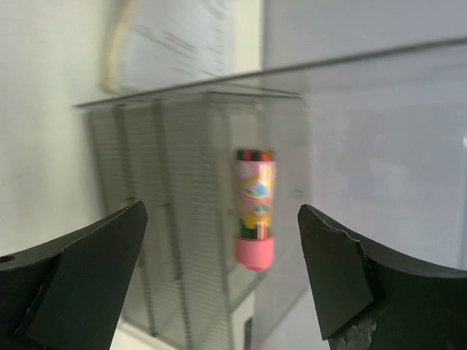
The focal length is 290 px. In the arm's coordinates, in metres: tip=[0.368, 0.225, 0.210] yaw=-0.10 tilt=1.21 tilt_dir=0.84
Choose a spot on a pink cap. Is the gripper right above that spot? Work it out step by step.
Pink cap: pixel (253, 253)
Where the gripper would land: (45, 192)
Gap right in the picture ≈ 0.107 m
Gap up in the picture ≈ -0.055 m
Picture right, in the arm's axes = (cos(yaw), sin(yaw)) = (cos(-0.10), sin(-0.10)) = (0.995, -0.100)
Picture up, in the arm's axes = (-sin(yaw), cos(yaw)) = (0.100, 0.995)
Move = gap right × picture right + gap up × picture up = 0.107 × (0.995, -0.100) + (-0.055) × (0.100, 0.995) = (0.101, -0.065) m
Target = tip + move = (0.368, 0.225) + (0.101, -0.065) = (0.469, 0.160) m
Length of the move = √(0.101² + (-0.065)²) = 0.120 m
Lined up (within 0.02 m)? 0.120 ≥ 0.02, so no
